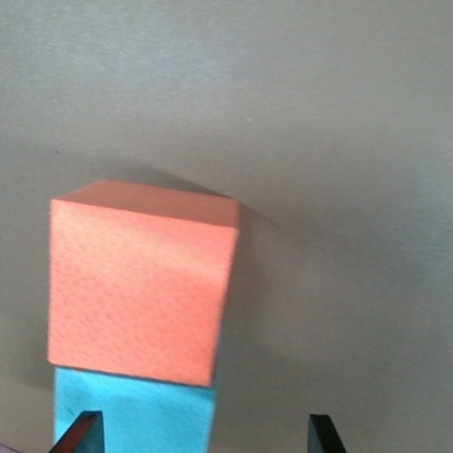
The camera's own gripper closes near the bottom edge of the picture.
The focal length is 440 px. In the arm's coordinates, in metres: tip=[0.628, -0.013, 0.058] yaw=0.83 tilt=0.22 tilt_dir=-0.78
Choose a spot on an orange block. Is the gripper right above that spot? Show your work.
Orange block: at (142, 253)
Spot straight below the gripper: (206, 437)
Gap right in the picture: about -0.017 m
Gap up in the picture: about 0.074 m
Picture right, in the arm's axes = (cos(yaw), sin(yaw)) = (cos(0.83), sin(0.83)) = (0.675, 0.738)
Picture up, in the arm's axes = (-sin(yaw), cos(yaw)) = (-0.738, 0.675)
Move = gap right * picture right + gap up * picture up = -0.017 * (0.675, 0.738) + 0.074 * (-0.738, 0.675) = (-0.066, 0.037) m
Target = tip + move = (0.628, -0.013) + (-0.066, 0.037) = (0.562, 0.024) m
Length of the move = sqrt((-0.066)^2 + 0.037^2) = 0.076 m
Lined up (within 0.02 m)? 0.076 >= 0.02, so no
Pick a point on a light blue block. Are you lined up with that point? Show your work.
Light blue block: at (157, 423)
Spot straight below the gripper: (206, 437)
Gap right in the picture: about -0.018 m
Gap up in the picture: about 0.006 m
Picture right, in the arm's axes = (cos(yaw), sin(yaw)) = (cos(0.83), sin(0.83)) = (0.675, 0.738)
Picture up, in the arm's axes = (-sin(yaw), cos(yaw)) = (-0.738, 0.675)
Move = gap right * picture right + gap up * picture up = -0.018 * (0.675, 0.738) + 0.006 * (-0.738, 0.675) = (-0.017, -0.009) m
Target = tip + move = (0.628, -0.013) + (-0.017, -0.009) = (0.611, -0.022) m
Length of the move = sqrt((-0.017)^2 + (-0.009)^2) = 0.019 m
Lined up (within 0.02 m)? 0.019 < 0.02, so yes
